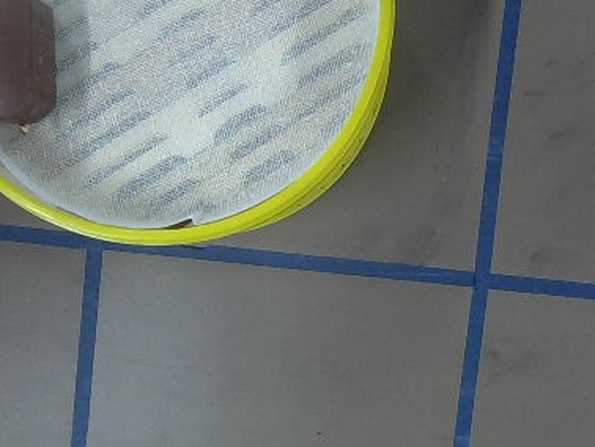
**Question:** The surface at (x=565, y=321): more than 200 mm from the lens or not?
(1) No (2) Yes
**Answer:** 2

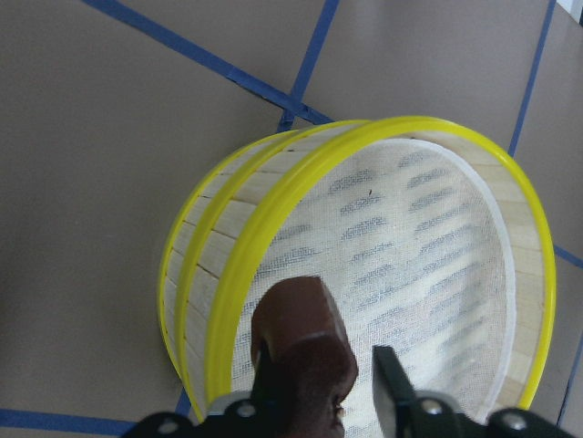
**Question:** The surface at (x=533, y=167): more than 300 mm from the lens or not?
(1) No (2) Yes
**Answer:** 2

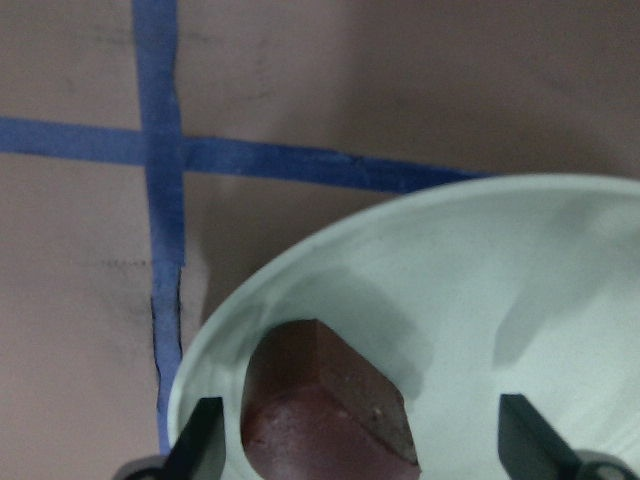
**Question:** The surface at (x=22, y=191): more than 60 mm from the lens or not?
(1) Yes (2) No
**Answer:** 1

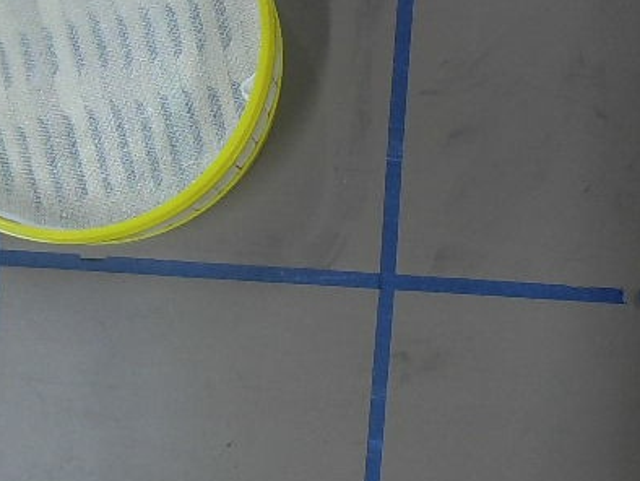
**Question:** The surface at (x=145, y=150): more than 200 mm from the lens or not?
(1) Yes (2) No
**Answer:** 1

